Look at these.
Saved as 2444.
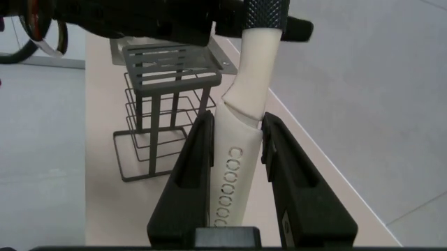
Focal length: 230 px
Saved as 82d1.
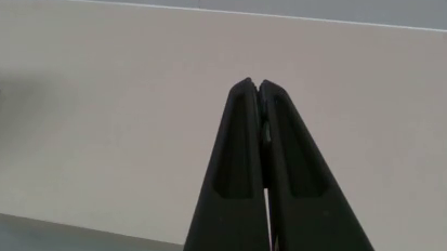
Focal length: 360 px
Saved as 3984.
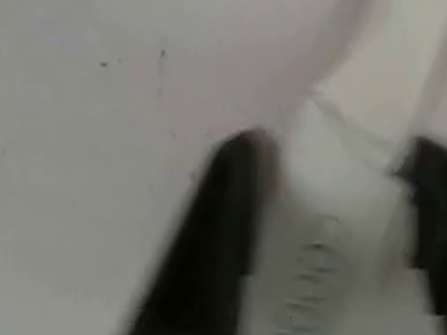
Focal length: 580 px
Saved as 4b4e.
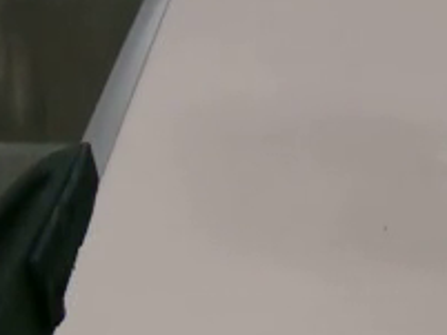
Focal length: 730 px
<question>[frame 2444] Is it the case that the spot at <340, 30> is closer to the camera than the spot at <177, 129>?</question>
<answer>no</answer>
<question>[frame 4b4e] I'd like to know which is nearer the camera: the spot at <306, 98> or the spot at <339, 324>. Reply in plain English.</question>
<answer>The spot at <339, 324> is nearer.</answer>
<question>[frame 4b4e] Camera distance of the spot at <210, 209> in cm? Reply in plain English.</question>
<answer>It's roughly 43.3 centimeters from the lens.</answer>
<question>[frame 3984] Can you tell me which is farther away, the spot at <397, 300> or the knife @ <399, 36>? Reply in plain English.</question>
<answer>The farther one is the spot at <397, 300>.</answer>
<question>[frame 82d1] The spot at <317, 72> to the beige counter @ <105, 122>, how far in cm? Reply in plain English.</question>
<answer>roughly 31.7 centimeters</answer>
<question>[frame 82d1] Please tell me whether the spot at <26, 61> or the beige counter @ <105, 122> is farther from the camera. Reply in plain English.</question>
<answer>Farther: the spot at <26, 61></answer>
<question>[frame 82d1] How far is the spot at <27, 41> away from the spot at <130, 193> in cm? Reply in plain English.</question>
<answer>About 38.0 centimeters.</answer>
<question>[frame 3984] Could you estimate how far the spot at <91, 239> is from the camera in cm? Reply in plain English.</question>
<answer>The depth is 13.8 centimeters.</answer>
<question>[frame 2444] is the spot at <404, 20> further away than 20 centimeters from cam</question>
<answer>yes</answer>
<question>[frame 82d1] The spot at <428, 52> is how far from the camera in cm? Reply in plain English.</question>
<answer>The camera is 59.1 centimeters from the spot at <428, 52>.</answer>
